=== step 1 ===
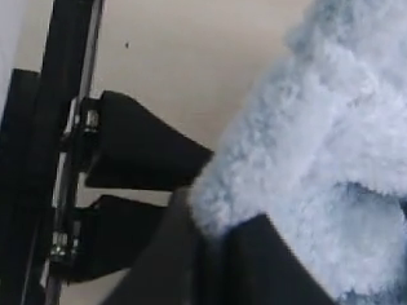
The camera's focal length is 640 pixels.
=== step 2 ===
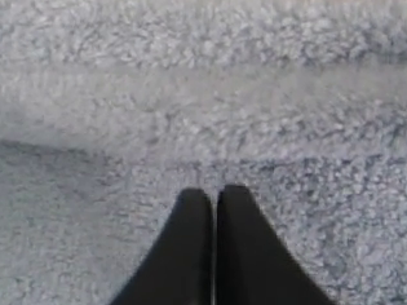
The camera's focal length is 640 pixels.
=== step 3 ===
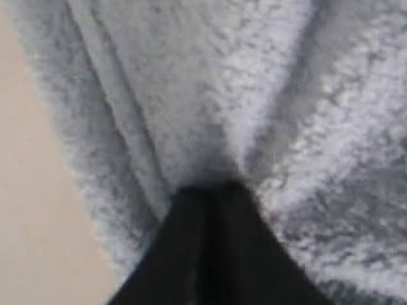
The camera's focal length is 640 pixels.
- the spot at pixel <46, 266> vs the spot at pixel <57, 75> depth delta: 0.031m.
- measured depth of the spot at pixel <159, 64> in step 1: 0.351m.
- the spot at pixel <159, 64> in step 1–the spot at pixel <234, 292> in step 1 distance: 0.271m.
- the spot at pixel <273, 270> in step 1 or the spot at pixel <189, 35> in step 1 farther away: The spot at pixel <189, 35> in step 1.
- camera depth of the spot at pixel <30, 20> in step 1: 0.375m.
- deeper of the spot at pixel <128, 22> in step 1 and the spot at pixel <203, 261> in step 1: The spot at pixel <128, 22> in step 1.
